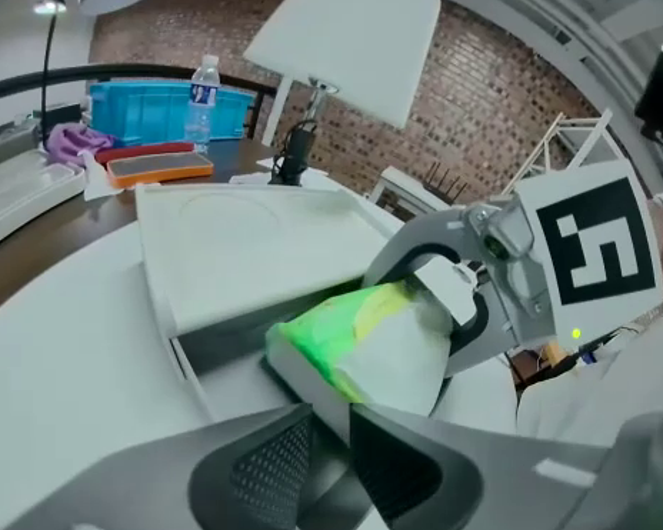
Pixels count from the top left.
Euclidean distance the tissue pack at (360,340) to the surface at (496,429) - 0.283 metres
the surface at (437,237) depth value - 0.148 metres
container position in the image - (245,262)
